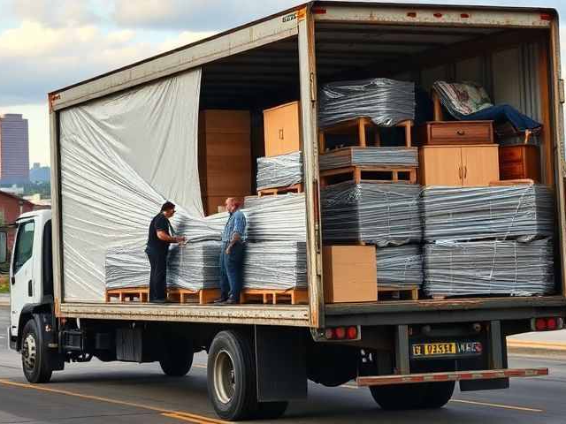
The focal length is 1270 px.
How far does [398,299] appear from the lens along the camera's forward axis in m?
12.2

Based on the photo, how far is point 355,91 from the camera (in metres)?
12.4

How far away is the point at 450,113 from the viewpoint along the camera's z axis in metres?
13.1

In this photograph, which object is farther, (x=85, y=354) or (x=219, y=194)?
(x=85, y=354)

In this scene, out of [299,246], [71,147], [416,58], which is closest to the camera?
[299,246]

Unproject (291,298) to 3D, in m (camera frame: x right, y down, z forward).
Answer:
(0.08, 0.81, 11.92)

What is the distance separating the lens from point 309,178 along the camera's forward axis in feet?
37.5

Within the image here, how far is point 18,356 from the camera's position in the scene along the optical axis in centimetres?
2458

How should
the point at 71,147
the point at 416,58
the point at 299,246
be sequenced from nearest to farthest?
the point at 299,246
the point at 416,58
the point at 71,147

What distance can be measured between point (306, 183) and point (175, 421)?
3.21 m

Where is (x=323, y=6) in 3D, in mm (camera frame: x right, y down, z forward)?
(362, -1850, 11413)

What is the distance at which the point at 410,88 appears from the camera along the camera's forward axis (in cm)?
1261

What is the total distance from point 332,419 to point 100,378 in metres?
6.91

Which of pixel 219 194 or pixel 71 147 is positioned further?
pixel 71 147

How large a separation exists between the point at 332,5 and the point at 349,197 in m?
1.82

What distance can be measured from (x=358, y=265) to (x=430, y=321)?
2.97ft

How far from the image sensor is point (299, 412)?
45.6 feet

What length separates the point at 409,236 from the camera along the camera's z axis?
1207 cm

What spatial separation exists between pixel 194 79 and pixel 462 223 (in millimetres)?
3355

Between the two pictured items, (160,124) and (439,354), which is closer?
(439,354)

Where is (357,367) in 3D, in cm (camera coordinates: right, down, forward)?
(77, 160, 1308)

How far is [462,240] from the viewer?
12.3 metres

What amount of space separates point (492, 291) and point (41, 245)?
26.9ft
